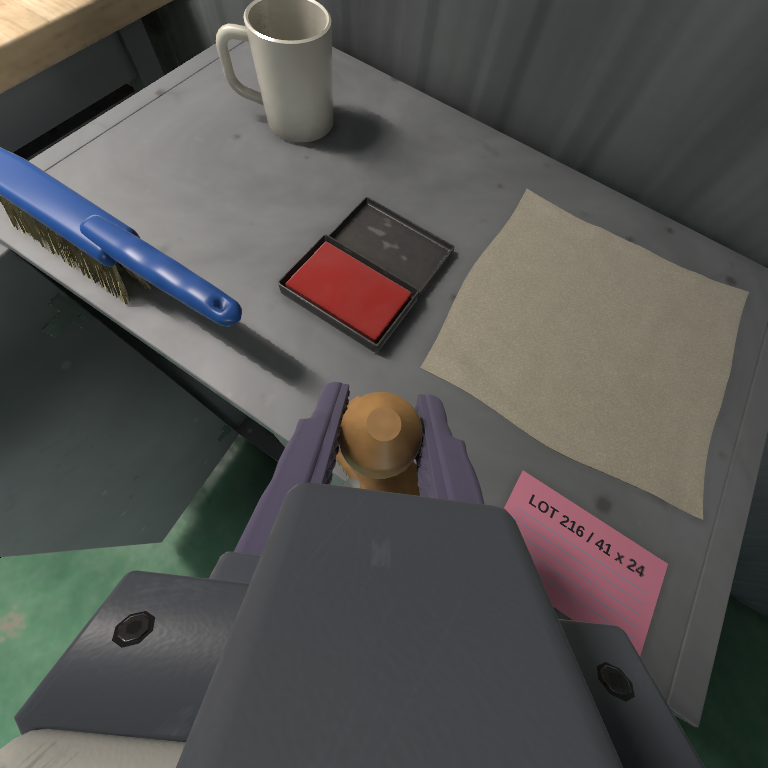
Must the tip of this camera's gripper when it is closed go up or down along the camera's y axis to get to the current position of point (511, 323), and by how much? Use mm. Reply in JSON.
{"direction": "up", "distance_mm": 68}

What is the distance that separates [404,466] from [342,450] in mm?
23

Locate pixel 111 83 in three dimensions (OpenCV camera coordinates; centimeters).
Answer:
(-44.3, -48.9, 59.4)

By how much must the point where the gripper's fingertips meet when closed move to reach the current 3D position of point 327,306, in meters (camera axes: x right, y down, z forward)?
(-0.049, -0.079, 0.158)

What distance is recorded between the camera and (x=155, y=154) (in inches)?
15.45

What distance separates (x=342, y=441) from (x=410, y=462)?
1.02 inches

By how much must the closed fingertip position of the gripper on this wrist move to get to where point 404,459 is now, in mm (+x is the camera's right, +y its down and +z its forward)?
(8, 17, -41)

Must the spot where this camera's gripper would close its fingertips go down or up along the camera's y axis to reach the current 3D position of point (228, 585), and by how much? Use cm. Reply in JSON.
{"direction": "down", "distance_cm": 2.2}

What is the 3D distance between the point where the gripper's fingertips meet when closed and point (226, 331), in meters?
0.217

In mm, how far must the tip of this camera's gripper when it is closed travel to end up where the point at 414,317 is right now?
194

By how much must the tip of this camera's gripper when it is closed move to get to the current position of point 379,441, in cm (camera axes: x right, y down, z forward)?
(0.0, 1.0, -4.6)

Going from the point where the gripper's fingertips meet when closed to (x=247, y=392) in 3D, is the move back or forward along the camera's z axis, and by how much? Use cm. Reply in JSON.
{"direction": "forward", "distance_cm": 13.8}

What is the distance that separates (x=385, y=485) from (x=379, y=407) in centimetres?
6.4

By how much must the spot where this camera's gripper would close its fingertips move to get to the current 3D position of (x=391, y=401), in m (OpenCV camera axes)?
(0.004, -0.003, -0.037)

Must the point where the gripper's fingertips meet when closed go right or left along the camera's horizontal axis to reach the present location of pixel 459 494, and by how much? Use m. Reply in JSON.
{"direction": "right", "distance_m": 0.022}

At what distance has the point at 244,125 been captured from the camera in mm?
419

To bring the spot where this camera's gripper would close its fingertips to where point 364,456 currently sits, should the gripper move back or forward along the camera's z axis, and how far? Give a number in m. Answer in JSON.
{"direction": "back", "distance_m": 0.043}

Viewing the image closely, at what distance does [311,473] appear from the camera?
101 millimetres

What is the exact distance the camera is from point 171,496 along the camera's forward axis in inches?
36.15

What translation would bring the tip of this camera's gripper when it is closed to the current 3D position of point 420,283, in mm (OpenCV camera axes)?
(37, -108, 188)
